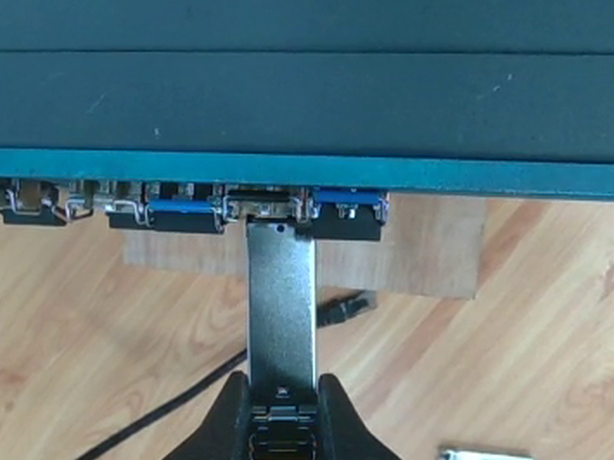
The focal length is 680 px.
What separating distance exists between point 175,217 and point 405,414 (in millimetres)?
332

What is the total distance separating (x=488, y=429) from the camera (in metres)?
0.412

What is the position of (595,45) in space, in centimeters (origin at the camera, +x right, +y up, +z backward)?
(4.2, 2.7, -10.3)

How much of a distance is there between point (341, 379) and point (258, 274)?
0.307 m

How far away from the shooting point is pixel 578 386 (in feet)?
1.328

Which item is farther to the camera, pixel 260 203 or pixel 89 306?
pixel 89 306

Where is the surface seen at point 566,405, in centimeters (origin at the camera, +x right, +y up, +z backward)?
(15.8, -10.7, -40.6)

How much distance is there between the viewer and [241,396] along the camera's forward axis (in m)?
0.122

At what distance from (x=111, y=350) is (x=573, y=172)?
1.288 ft

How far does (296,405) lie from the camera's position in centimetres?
13.1

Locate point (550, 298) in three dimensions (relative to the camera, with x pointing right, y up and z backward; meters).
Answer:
(0.147, -0.042, -0.407)

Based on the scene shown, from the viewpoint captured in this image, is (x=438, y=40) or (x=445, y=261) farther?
(x=445, y=261)

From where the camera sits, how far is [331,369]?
1.395 ft

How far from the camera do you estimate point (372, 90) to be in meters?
0.106

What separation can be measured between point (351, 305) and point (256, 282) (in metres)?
0.287

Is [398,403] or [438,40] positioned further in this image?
[398,403]

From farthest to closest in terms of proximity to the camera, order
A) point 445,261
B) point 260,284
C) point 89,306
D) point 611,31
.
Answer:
point 89,306
point 445,261
point 260,284
point 611,31

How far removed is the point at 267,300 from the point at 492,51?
0.197 ft

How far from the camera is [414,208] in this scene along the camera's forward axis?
1.331 ft

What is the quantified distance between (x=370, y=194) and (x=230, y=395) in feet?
0.147

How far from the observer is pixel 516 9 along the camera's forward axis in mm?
104

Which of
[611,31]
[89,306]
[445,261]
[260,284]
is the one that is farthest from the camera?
[89,306]

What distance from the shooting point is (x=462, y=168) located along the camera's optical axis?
0.106m
